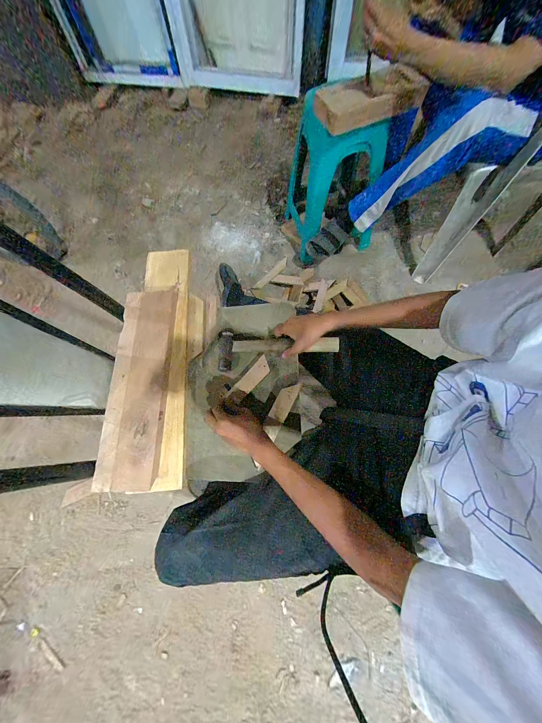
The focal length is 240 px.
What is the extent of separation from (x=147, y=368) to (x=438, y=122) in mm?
854

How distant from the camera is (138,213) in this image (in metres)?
1.175

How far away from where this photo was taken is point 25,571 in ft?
2.597

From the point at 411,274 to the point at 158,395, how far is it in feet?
3.581

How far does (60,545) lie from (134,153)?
5.757ft

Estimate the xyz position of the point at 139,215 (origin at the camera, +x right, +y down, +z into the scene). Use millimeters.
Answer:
(-637, -710, 1182)

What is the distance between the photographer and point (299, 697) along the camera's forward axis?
68.1 cm

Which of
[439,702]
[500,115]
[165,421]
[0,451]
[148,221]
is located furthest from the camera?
[148,221]

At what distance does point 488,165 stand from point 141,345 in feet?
3.567

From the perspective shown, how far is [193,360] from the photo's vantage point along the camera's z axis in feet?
1.773

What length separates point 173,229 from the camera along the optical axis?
1.230 meters

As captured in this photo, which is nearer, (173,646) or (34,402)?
(34,402)

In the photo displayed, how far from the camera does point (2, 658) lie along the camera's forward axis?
71.6 cm

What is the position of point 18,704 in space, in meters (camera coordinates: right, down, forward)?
(-0.706, 0.960, 0.682)

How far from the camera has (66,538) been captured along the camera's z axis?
81.8cm

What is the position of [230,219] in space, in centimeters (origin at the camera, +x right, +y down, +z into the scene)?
(-21.6, -75.4, 129.0)

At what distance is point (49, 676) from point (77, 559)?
0.886ft

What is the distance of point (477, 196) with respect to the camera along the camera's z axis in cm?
78.6

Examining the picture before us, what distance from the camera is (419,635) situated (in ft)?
0.702

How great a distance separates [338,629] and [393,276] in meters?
1.289

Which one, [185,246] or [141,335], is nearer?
[141,335]

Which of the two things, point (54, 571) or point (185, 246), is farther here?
point (185, 246)

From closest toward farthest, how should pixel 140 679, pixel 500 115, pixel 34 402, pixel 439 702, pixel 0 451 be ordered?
1. pixel 439 702
2. pixel 34 402
3. pixel 500 115
4. pixel 140 679
5. pixel 0 451
